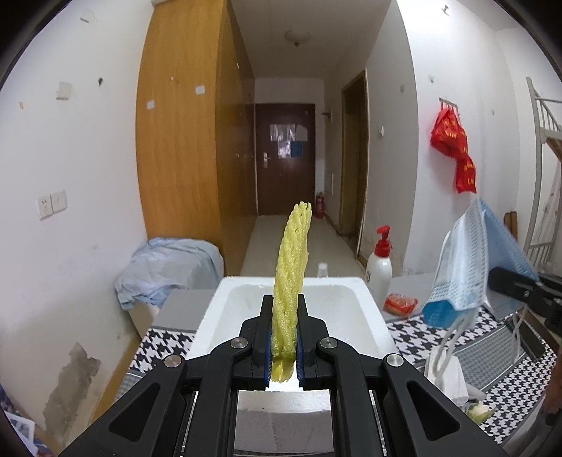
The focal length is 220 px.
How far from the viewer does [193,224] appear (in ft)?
4.40

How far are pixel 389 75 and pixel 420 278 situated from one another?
1649mm

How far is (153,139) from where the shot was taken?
1098mm

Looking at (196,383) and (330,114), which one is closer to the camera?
(196,383)

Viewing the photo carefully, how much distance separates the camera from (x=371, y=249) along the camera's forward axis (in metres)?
1.95

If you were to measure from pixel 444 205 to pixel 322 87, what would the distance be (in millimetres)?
3126

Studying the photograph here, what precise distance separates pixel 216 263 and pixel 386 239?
3.789 feet

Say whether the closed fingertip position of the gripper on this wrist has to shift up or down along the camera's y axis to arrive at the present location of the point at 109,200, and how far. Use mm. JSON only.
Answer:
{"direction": "up", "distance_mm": 285}

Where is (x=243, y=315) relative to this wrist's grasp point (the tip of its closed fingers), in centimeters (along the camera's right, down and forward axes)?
(-5.0, 5.7, 13.5)

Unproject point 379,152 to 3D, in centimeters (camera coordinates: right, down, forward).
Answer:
(83.8, -79.4, 161.4)

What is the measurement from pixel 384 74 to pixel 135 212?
86.01 inches

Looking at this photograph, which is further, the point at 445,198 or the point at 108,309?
the point at 445,198

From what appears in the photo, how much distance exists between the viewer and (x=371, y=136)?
172.1 centimetres

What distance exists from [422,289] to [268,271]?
1697mm

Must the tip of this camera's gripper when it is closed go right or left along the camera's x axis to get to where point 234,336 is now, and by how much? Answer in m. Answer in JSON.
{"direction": "left", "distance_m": 0.056}

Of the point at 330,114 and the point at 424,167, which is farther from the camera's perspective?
the point at 330,114

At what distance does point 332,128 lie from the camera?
2.89 m

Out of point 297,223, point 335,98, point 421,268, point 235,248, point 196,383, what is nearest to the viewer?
point 196,383

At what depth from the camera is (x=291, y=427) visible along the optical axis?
0.12 metres

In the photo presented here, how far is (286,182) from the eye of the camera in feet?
12.13

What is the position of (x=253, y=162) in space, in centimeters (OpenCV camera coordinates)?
(-47.6, -133.9, 336.5)

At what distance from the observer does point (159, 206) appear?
1280 mm

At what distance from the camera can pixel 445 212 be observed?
4.077ft

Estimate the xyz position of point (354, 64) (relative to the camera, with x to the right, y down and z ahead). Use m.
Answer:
(0.816, -2.028, 1.712)

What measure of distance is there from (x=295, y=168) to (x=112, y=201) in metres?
3.12

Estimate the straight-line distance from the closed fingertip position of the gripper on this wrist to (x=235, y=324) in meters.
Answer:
0.14

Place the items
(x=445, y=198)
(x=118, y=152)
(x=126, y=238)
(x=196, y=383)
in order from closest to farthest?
1. (x=196, y=383)
2. (x=118, y=152)
3. (x=126, y=238)
4. (x=445, y=198)
